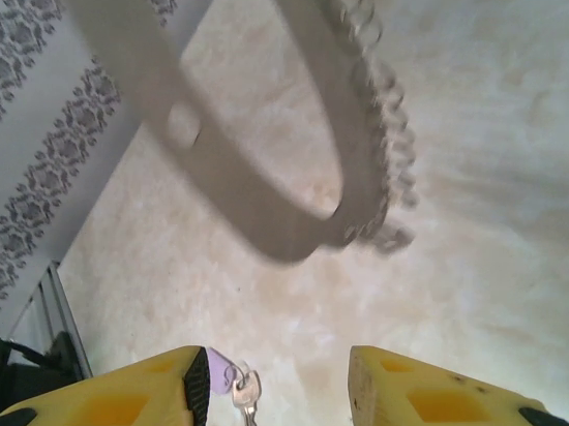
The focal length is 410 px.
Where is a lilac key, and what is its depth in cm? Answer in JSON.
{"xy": [220, 368], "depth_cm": 29.8}
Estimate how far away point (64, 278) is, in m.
0.618
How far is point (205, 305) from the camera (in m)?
0.345
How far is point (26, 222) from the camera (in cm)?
65.9
